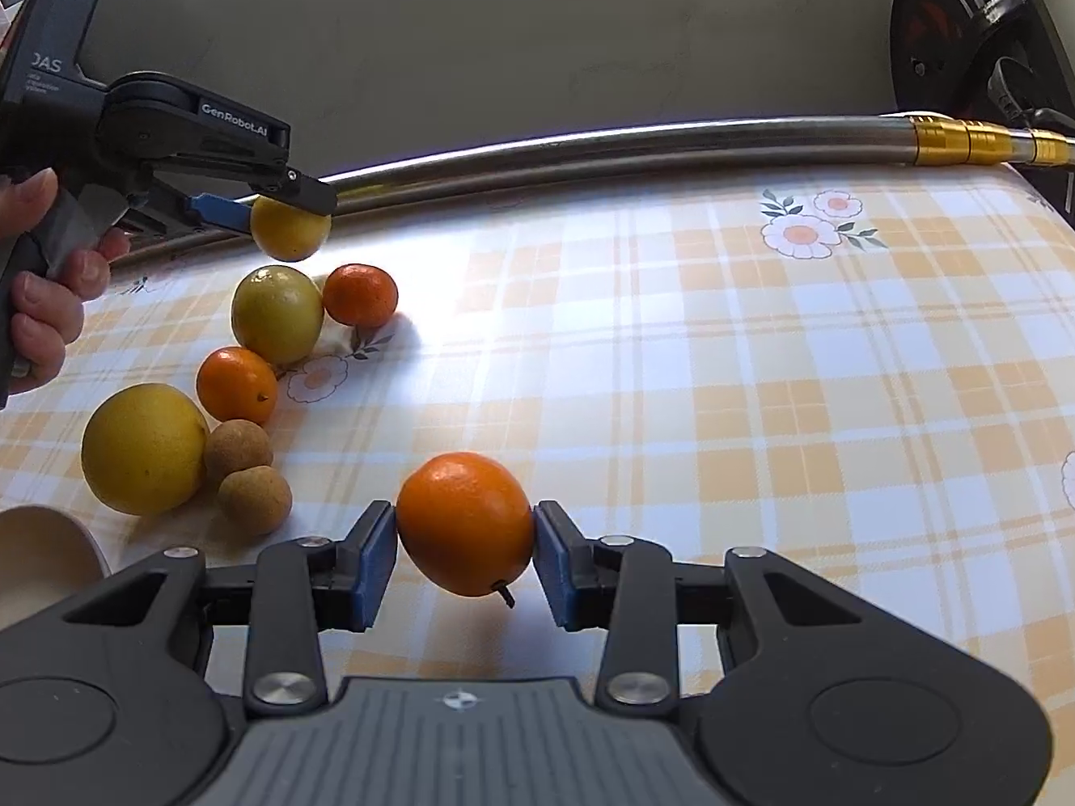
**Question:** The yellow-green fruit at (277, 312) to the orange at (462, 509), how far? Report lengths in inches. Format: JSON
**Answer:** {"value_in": 6.6}

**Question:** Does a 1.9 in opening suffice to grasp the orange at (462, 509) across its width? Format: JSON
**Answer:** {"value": true}

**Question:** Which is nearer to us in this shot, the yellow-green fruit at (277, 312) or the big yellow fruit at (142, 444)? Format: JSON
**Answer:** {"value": "big yellow fruit"}

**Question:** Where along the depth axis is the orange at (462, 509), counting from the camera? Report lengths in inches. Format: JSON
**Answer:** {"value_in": 5.0}

